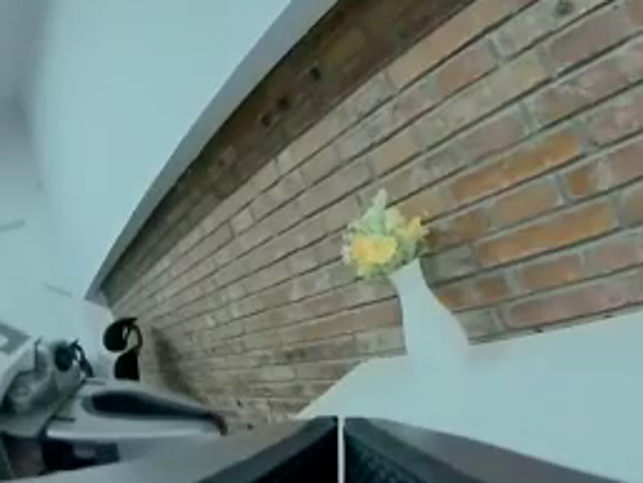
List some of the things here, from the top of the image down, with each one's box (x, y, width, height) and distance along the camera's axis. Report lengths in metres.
1. yellow flower: [350, 233, 48, 40]; 0.538 m
2. white vase: [390, 260, 80, 105]; 0.582 m

